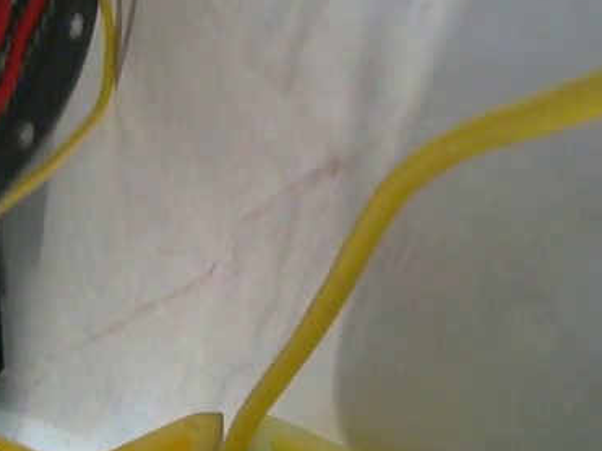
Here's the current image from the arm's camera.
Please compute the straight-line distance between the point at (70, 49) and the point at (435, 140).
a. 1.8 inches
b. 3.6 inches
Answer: b
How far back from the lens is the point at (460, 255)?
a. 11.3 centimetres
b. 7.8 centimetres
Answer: b
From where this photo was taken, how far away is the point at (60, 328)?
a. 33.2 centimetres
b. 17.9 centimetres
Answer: b
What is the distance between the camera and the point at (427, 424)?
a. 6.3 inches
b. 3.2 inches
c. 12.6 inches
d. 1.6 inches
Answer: b
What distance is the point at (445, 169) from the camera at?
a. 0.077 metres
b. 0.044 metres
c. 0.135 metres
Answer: a
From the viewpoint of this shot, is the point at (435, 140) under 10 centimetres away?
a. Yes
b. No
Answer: a
